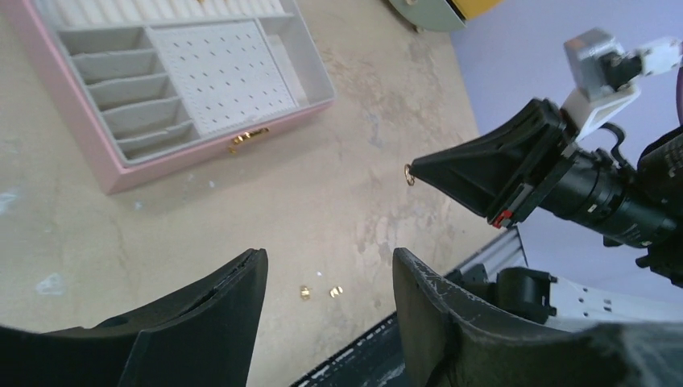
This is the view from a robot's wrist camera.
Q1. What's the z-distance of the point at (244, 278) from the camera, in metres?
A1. Somewhere near 0.111m.

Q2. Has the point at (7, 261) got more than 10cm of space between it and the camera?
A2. yes

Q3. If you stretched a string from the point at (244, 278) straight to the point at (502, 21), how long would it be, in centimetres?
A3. I get 80.1cm.

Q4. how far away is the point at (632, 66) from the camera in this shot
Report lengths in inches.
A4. 8.8in from the camera.

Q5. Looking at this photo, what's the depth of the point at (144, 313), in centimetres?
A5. I'd say 7.9cm.

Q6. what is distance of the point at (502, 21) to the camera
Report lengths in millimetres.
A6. That's 712mm.

